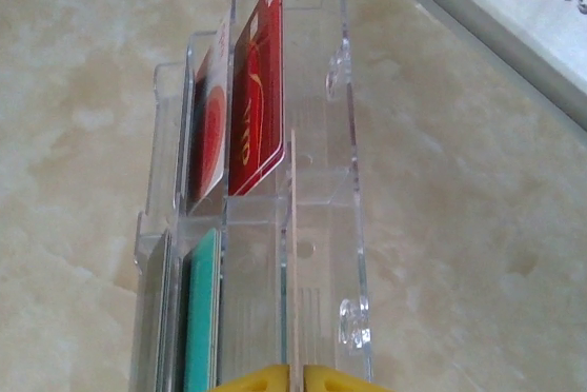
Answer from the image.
In the wrist camera image, what side-to-side and up-down translation aligns the tool tip with the red-with-white card at (256, 110)?
Options: 0.016 m to the left and 0.043 m down | 0.016 m to the left and 0.043 m up
0.016 m to the left and 0.043 m up

Find: distance between gripper tips and the teal-and-black card at (201, 309).
Options: 0.066 m | 0.145 m
0.066 m

Looking down the gripper's axis, how far ahead of the tips is the red-with-white card at (256, 110)?
Options: 0.102 m | 0.200 m
0.102 m

